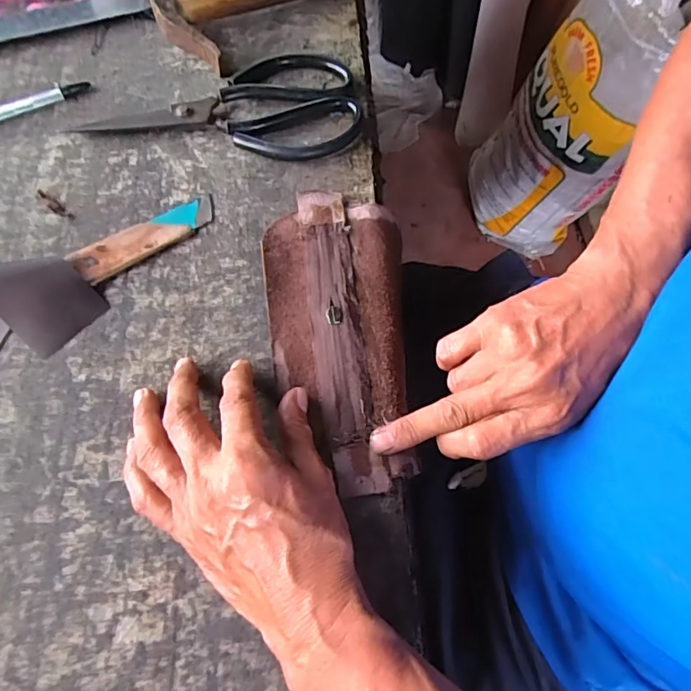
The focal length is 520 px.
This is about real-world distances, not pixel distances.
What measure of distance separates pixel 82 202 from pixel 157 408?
17.5cm

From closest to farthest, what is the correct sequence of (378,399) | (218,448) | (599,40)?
(218,448), (378,399), (599,40)

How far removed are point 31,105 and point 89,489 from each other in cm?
30.0

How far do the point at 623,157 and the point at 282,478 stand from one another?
104.1cm

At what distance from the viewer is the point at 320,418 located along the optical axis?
311 millimetres

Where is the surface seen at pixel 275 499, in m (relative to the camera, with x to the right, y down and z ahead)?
(-0.032, 0.071, 0.238)

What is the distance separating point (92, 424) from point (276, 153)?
226 mm

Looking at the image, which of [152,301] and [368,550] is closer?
[368,550]

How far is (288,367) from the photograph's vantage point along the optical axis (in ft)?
1.064

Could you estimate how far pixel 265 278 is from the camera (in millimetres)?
344

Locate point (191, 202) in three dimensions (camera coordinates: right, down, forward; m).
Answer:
(-0.110, -0.102, 0.372)

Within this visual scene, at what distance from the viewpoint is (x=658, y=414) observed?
259mm

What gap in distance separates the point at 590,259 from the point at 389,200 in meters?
1.135

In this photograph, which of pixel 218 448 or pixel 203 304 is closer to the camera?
pixel 218 448

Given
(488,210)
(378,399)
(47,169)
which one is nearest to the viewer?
(378,399)

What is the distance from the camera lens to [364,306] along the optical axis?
0.341 meters

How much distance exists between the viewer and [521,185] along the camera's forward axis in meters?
1.179

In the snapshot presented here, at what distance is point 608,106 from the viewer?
0.910m

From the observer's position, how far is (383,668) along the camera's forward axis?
8.64 inches

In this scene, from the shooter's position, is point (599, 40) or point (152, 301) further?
point (599, 40)

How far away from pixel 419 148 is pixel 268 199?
118.9cm

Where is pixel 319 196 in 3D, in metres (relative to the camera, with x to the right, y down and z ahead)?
(-0.019, -0.107, 0.372)

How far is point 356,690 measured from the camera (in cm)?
21.8
